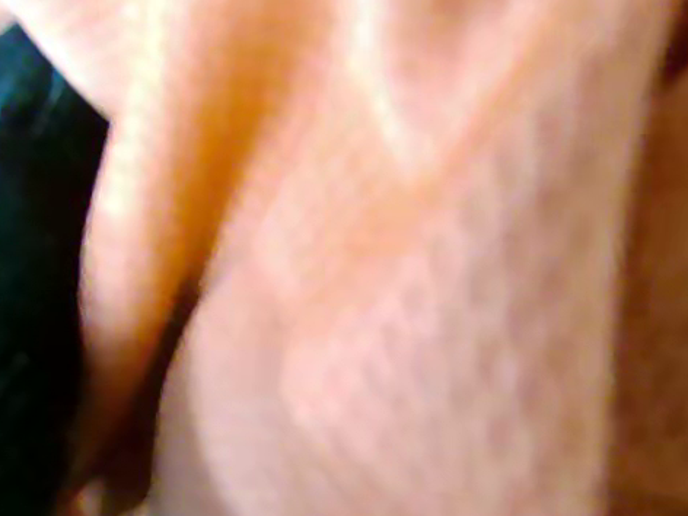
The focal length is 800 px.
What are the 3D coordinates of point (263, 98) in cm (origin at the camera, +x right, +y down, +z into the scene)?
(-0.7, -1.3, 6.6)

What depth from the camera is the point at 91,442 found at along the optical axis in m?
0.07

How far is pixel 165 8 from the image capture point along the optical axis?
6.4cm

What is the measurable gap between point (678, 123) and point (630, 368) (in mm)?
18

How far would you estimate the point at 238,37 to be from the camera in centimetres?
6.5

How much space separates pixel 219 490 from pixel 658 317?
0.04 meters

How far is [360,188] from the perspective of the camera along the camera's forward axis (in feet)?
0.20

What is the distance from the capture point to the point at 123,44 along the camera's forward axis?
2.72 inches

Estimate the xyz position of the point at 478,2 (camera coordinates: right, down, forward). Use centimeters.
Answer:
(0.8, -1.6, 5.9)

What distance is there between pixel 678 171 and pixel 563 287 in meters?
0.01

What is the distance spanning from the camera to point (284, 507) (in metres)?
0.06

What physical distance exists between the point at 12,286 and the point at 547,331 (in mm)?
41

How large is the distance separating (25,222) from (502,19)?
3.9cm

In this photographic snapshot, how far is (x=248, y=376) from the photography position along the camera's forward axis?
0.06 m

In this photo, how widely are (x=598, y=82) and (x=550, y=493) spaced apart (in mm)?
27

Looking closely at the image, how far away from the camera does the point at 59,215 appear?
0.07 metres

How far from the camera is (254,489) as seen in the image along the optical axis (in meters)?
0.06

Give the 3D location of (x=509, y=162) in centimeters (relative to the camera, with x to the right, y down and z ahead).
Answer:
(1.0, -0.6, 5.6)
